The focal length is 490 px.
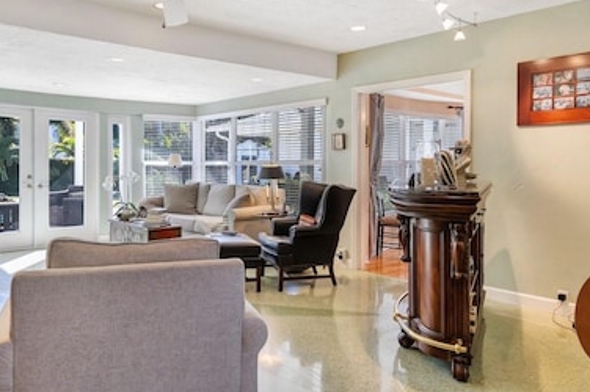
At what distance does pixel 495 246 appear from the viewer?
4692 millimetres

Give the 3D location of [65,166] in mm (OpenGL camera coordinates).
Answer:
(-3610, 455, -7297)

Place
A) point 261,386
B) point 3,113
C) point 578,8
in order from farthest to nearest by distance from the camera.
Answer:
1. point 3,113
2. point 578,8
3. point 261,386

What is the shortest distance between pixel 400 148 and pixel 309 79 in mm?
2299

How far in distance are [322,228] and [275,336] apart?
1.63 m

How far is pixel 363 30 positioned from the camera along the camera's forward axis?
4.87m

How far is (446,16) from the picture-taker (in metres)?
3.69

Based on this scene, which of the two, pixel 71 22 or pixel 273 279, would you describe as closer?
pixel 71 22

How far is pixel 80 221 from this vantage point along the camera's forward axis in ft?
24.6

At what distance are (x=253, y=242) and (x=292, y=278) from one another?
0.65 meters

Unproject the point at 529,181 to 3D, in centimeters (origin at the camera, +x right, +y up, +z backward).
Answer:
(202, 14, -446)

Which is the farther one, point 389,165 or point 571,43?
point 389,165

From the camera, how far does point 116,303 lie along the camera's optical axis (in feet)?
5.15

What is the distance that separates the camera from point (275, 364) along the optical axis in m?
3.10

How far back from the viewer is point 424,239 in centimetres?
314

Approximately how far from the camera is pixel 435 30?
4943 mm

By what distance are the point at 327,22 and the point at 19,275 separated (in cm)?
381

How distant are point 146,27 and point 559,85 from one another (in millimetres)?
3565

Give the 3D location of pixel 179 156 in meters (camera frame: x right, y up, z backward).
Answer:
(-2.06, 0.71, -8.42)

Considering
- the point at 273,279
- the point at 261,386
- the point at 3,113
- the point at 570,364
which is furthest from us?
the point at 3,113

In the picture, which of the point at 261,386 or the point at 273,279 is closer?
the point at 261,386

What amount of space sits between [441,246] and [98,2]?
10.7 ft

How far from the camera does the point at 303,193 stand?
226 inches
